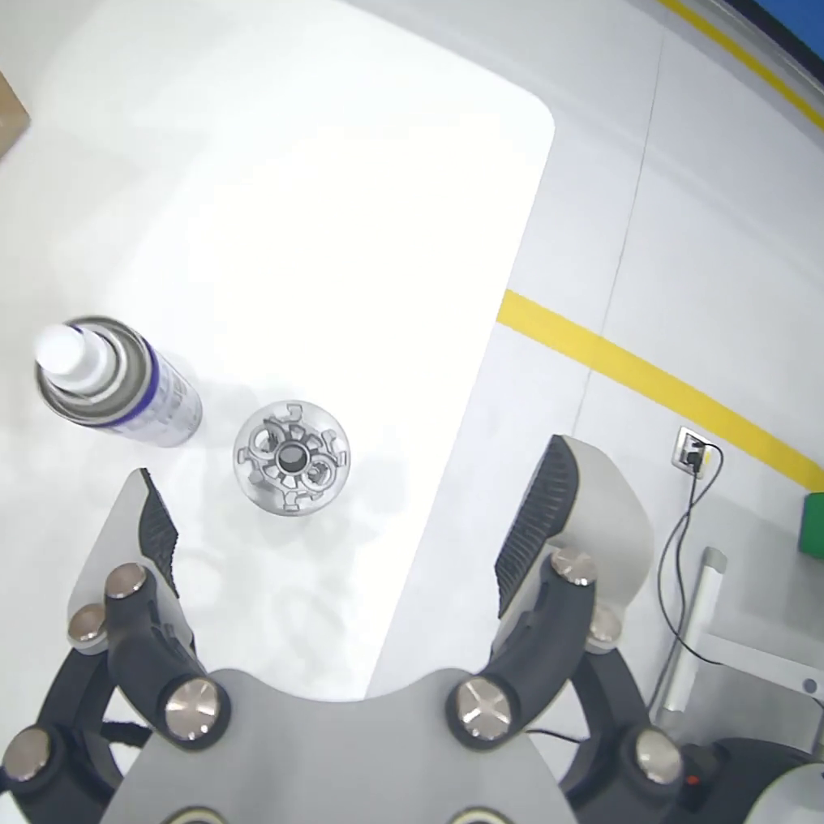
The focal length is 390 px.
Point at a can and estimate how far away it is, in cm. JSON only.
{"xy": [114, 386], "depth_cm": 14.1}
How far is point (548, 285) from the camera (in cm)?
103.5
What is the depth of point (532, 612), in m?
0.073
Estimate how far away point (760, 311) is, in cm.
119.3
